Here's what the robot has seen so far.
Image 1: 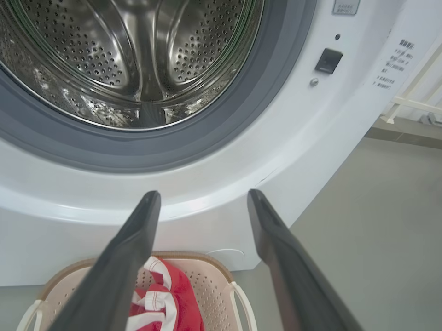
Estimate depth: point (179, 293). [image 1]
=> 33.5 cm.
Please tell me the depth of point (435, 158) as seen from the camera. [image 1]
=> 149.0 cm.
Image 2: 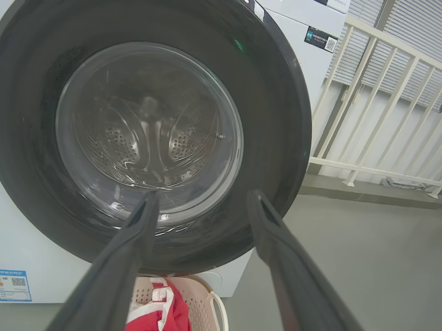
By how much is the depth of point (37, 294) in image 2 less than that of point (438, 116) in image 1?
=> 105.8 cm.
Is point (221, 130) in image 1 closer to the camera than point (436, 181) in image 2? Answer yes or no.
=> Yes.
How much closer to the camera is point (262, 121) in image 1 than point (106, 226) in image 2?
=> 13.5 cm.
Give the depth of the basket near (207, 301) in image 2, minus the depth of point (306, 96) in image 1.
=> 26.3 cm.
